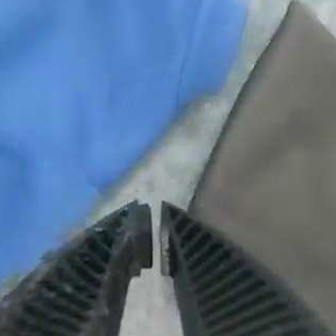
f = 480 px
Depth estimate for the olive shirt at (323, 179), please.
27.8 centimetres
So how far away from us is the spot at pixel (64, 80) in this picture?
21.7 centimetres
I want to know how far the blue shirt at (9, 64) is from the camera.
20.7 centimetres
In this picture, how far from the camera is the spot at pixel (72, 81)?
21.9 centimetres
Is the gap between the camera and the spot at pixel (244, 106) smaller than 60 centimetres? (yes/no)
Yes
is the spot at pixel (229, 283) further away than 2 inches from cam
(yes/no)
Yes
